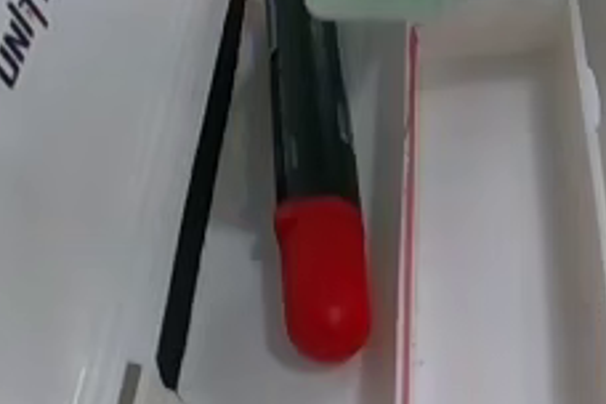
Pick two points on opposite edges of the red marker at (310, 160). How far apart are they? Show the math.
True span ≈ 1.8 cm
Edge pixels: (273, 164), (353, 156)
Apparent span = √((353 − 273)² + (164 − 156)²) = 80 px
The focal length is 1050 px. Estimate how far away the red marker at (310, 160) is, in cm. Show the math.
Depth = focal length × true span ÷ apparent span = 1050 × 1.8 ÷ 80 = 23.6 cm
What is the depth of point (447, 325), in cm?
21.1
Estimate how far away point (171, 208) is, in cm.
24.5
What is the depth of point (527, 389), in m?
0.197
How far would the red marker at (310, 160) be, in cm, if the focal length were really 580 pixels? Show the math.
Depth = focal length × true span ÷ apparent span = 580 × 1.8 ÷ 80 = 13.1 cm
